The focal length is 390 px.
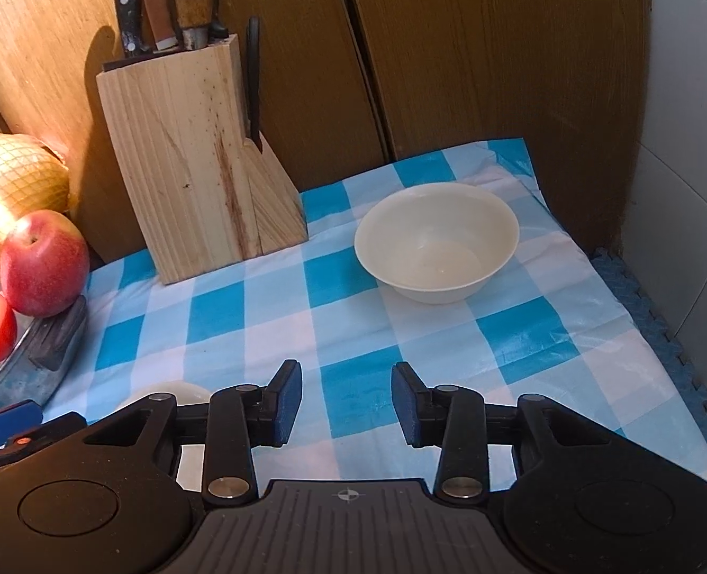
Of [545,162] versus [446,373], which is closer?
[446,373]

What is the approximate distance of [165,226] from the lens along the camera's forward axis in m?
0.321

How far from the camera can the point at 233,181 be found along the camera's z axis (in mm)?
306

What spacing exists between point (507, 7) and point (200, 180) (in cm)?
33.1

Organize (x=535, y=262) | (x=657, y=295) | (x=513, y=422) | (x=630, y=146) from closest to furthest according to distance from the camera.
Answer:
(x=513, y=422) < (x=535, y=262) < (x=630, y=146) < (x=657, y=295)

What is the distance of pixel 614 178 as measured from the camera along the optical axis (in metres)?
0.469

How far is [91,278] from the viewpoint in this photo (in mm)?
415

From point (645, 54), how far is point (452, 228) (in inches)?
15.09

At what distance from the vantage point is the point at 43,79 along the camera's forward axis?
251mm

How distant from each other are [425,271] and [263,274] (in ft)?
0.462

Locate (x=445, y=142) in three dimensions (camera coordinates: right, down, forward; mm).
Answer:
(98, -154, 395)

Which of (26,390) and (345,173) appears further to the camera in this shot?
(345,173)

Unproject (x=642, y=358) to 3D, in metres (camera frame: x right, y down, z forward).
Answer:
(0.187, 0.047, 0.203)

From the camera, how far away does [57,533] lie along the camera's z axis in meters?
0.037

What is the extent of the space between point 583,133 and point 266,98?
0.378m

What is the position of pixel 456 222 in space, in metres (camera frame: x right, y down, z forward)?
(0.080, -0.049, 0.297)

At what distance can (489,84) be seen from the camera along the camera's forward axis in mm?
352

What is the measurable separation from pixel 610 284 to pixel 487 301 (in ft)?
1.438

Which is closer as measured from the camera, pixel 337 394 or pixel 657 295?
pixel 337 394

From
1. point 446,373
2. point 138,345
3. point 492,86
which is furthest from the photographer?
point 492,86

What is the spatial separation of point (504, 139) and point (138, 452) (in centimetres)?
44.5

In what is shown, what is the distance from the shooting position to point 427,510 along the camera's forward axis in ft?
0.171

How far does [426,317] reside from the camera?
27.1 cm
